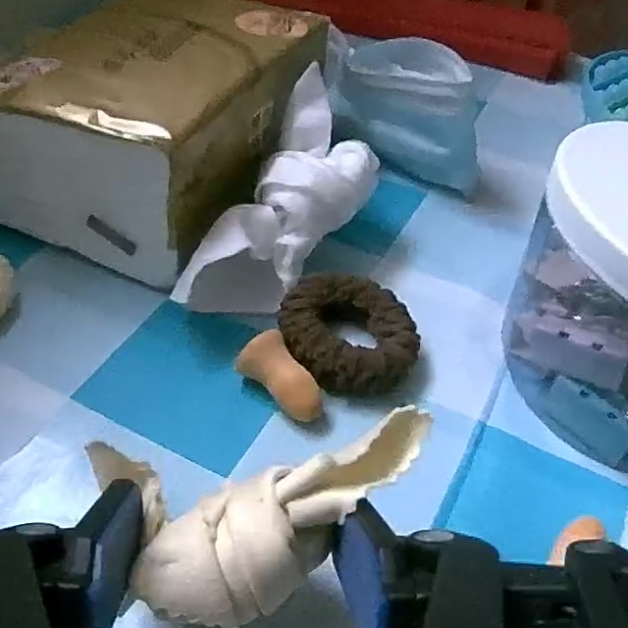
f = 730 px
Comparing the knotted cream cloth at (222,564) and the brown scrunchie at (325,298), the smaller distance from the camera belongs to the knotted cream cloth.
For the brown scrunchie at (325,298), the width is 4.7 cm.
